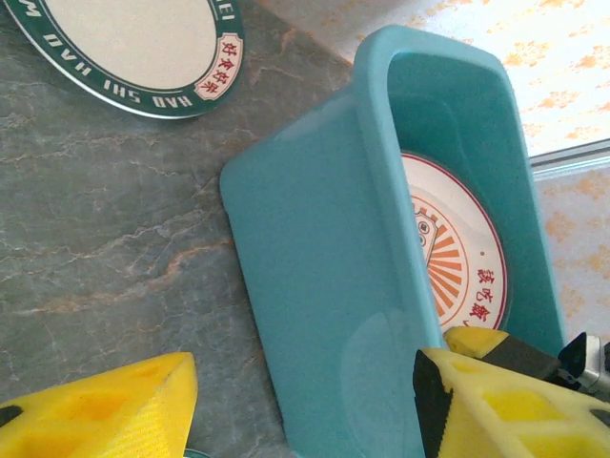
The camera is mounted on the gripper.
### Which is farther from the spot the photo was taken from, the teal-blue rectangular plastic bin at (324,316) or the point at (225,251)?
point at (225,251)

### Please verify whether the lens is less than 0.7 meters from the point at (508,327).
yes

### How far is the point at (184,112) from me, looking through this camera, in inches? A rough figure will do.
11

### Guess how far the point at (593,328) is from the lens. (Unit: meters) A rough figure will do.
0.67

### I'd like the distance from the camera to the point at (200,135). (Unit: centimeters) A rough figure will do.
32

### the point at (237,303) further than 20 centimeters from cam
yes

